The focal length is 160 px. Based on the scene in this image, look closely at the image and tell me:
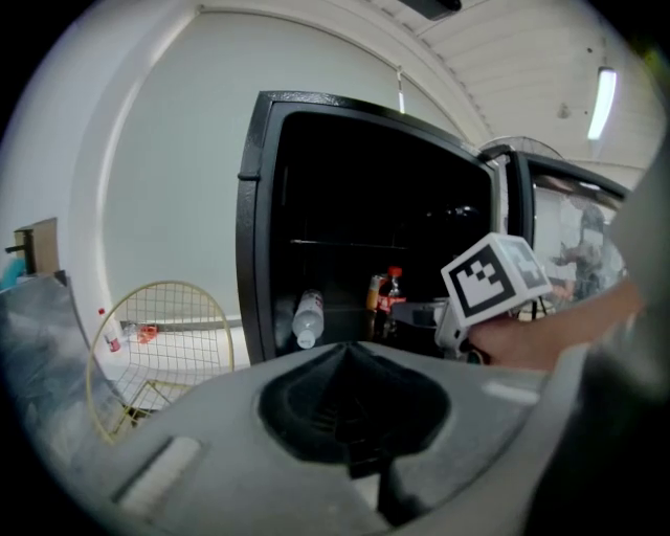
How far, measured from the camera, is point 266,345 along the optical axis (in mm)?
159

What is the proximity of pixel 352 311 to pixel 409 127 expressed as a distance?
18.37 inches

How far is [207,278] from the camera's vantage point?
597mm

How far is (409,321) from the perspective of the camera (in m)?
0.191

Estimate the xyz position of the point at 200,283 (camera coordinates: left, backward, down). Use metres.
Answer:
(0.652, -0.582, 0.081)

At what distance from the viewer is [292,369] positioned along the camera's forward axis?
6.7 cm

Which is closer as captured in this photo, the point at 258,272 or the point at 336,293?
the point at 258,272

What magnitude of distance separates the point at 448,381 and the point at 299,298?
41.1 centimetres

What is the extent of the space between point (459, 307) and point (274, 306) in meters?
0.187

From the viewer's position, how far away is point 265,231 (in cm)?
14.1

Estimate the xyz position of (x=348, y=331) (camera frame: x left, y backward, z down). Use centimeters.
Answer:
(-1.5, -37.3, 16.3)

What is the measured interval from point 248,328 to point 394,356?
0.496 feet

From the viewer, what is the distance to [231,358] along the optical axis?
325mm

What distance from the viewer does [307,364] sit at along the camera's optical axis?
0.238 feet

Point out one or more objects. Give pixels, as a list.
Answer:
- panelled white ceiling [512, 47]
- plain white wall [177, 177]
- fluorescent tube [601, 104]

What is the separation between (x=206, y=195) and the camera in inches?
20.91

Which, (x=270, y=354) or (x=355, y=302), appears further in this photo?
(x=355, y=302)

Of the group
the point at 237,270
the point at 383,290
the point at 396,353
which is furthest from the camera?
the point at 383,290
